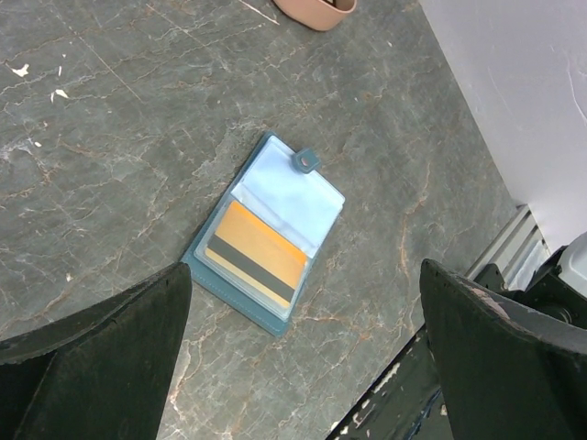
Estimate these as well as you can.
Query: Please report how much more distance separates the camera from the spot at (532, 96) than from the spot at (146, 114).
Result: Approx. 305 mm
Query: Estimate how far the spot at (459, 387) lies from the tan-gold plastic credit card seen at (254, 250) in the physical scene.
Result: Approx. 232 mm
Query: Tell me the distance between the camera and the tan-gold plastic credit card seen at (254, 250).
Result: Approx. 325 mm
